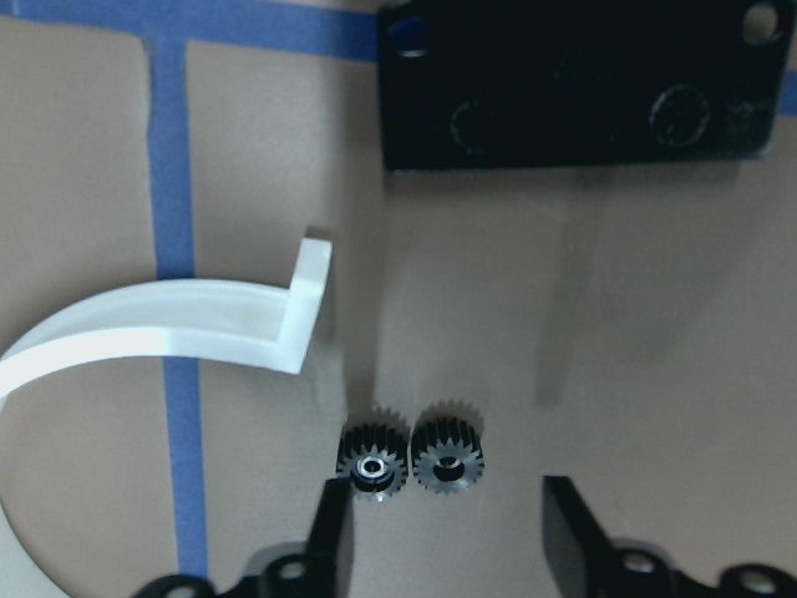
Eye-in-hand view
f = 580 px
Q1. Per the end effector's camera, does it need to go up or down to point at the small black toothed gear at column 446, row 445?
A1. up

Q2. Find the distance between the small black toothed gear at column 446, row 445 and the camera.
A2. roughly 17 centimeters

